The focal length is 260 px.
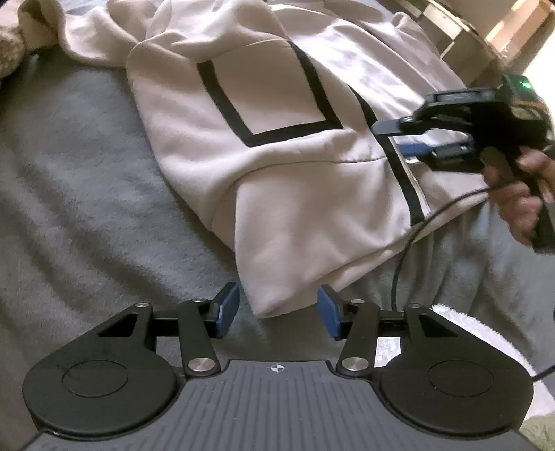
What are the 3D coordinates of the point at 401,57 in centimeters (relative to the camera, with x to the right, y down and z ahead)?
(23.0, -31.2, 36.8)

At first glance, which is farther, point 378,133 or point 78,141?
point 378,133

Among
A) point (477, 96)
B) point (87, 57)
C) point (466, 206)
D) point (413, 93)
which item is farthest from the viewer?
point (413, 93)

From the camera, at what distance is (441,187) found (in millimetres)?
283

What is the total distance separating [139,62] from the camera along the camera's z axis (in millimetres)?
193

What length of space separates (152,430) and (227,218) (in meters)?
0.15

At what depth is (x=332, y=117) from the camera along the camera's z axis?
24.4cm

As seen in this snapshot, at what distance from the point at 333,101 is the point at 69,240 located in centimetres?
27.6

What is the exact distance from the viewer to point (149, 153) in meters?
0.20

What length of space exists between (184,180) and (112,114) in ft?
0.38

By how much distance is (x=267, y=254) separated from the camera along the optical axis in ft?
0.57

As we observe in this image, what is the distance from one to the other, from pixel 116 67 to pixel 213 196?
8.28 inches

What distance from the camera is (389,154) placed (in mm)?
250

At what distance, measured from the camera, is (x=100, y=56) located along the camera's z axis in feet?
0.64

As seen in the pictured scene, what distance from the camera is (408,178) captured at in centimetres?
24.7

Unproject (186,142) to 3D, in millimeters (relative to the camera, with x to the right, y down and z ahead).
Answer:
(-73, -66, 191)

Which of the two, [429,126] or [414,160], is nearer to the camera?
[429,126]
